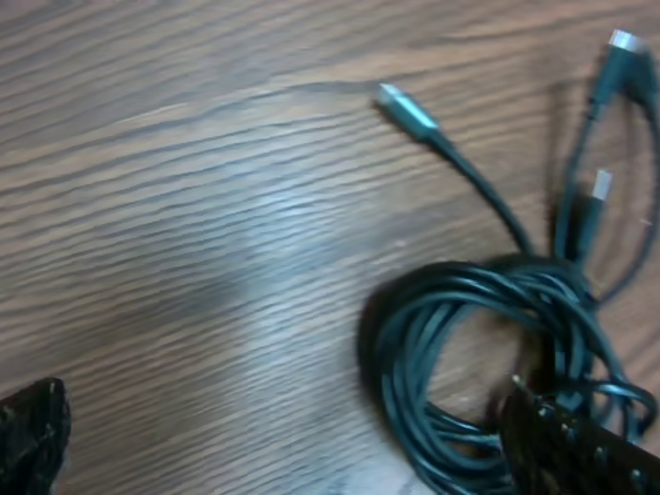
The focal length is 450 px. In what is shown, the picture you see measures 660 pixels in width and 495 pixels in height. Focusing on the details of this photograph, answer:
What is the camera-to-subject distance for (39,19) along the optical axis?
0.167 metres

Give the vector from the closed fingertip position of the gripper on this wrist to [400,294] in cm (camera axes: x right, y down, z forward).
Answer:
(3.6, -1.6, 7.9)

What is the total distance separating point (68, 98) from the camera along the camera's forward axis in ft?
0.548

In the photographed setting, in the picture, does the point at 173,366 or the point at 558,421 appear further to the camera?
the point at 173,366

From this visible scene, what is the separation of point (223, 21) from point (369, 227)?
0.353 ft

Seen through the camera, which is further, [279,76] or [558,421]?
[279,76]

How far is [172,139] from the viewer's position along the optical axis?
0.578 ft

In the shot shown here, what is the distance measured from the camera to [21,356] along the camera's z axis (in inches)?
6.07

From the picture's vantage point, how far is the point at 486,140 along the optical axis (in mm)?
213

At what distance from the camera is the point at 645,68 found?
0.747 feet

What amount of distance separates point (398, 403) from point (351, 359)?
0.095 feet

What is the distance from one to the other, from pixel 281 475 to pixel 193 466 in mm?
34

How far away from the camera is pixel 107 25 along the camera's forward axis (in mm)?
174

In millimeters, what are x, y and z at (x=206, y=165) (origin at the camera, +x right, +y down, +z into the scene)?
(-50, -33, 178)

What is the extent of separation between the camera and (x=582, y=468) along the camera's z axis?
0.075m

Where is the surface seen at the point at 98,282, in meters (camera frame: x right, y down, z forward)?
(-0.088, 0.013, 0.163)

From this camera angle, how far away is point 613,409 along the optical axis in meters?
0.184

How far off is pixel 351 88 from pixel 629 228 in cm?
15.2

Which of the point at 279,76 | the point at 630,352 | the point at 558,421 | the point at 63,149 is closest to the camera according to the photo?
the point at 558,421

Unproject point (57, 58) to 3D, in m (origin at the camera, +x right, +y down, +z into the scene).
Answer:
(-0.108, -0.075, 0.167)

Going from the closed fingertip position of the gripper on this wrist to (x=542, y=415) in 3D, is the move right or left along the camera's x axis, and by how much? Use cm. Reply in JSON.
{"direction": "right", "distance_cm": 4.8}

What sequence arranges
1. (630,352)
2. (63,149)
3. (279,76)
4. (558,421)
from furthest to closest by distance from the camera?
(630,352) > (279,76) > (63,149) > (558,421)

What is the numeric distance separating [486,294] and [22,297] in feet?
0.562

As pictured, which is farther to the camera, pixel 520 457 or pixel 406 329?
pixel 406 329

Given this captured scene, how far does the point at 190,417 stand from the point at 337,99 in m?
0.145

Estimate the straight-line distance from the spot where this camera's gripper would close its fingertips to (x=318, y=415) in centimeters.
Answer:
9.2

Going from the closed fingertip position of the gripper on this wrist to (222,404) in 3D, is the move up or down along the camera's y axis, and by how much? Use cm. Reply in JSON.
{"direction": "down", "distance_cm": 2.7}
